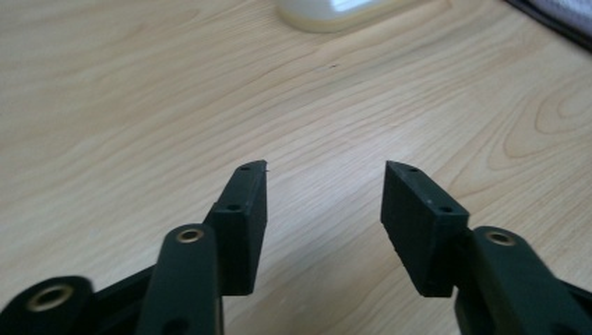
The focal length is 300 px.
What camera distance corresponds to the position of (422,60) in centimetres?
21.1

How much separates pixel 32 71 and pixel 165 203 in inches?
5.43

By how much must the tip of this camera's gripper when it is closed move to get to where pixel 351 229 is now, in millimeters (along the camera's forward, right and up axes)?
(27, 16, -21)

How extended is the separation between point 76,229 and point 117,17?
173 millimetres

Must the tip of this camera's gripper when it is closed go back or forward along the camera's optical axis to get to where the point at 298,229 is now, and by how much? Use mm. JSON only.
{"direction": "forward", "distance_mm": 26}

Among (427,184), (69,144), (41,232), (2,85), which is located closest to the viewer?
(427,184)

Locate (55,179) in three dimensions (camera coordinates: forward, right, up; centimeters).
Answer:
(14.7, -11.8, -0.6)

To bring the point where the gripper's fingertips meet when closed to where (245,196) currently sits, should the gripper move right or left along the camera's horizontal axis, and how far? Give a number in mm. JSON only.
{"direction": "left", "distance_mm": 23}

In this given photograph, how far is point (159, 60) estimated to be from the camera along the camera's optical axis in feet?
0.654

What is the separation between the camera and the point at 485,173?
0.162 metres

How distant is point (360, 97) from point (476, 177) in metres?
0.079

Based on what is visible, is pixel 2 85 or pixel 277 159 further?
pixel 2 85

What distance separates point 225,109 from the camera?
17.7cm

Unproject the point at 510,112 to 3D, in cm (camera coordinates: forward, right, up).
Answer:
(18.9, 13.4, 3.5)

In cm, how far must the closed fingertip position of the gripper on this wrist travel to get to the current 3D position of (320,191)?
3.7

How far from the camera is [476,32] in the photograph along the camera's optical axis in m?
0.234

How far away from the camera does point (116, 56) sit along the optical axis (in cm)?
20.0

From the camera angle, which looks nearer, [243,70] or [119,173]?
[119,173]

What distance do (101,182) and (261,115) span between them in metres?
0.089

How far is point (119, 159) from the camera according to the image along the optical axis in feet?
0.509

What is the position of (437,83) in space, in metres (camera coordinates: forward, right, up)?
(0.200, 0.094, 0.056)

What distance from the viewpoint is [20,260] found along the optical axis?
12.5cm

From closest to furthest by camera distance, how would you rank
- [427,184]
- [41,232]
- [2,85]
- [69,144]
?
[427,184], [41,232], [69,144], [2,85]

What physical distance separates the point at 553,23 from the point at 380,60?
162 mm

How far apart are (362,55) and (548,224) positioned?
0.145 meters

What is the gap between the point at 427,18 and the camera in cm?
24.0

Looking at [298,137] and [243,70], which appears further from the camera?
[243,70]
